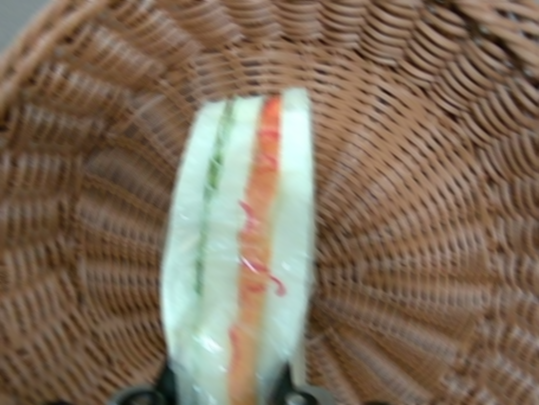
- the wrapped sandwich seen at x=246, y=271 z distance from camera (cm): 14.7
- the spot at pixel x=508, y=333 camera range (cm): 21.8
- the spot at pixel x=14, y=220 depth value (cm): 21.3
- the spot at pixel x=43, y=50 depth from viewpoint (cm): 17.8
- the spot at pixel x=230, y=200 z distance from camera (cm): 15.9
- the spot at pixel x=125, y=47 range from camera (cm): 19.9
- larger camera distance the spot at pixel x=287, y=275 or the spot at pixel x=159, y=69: spot at pixel x=159, y=69
